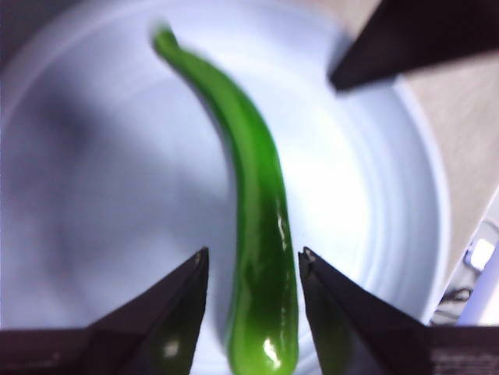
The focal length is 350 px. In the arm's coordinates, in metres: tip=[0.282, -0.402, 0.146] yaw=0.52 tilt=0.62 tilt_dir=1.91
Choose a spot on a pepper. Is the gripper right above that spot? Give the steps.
Pepper: at (262, 328)
Where the gripper would land: (239, 266)
Gap right in the image ≈ 0.013 m
Gap up in the image ≈ -0.034 m
Image right, in the arm's axes = (cos(yaw), sin(yaw)) = (cos(0.52), sin(0.52)) = (0.868, 0.497)
Image up, in the arm's axes = (-sin(yaw), cos(yaw)) = (-0.497, 0.868)
Move = gap right × image right + gap up × image up = 0.013 × (0.868, 0.497) + (-0.034) × (-0.497, 0.868) = (0.028, -0.023) m
Goal = tip + move = (0.282, -0.402) + (0.028, -0.023) = (0.310, -0.425) m
Distance to move = √(0.028² + (-0.023)²) = 0.036 m
Lined up (within 0.02 m)? 0.036 ≥ 0.02, so no
